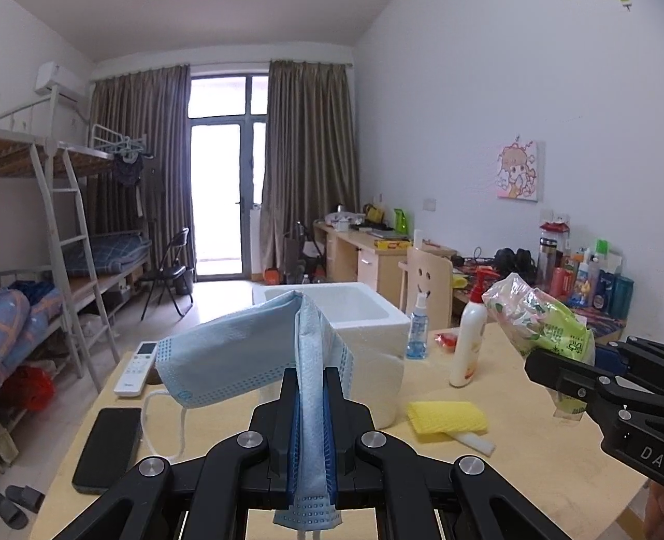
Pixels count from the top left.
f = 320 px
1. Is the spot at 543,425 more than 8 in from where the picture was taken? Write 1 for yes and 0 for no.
1
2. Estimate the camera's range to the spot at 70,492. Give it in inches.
8.0
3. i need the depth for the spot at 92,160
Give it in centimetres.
197.1
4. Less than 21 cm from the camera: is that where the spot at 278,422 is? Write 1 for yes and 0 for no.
1
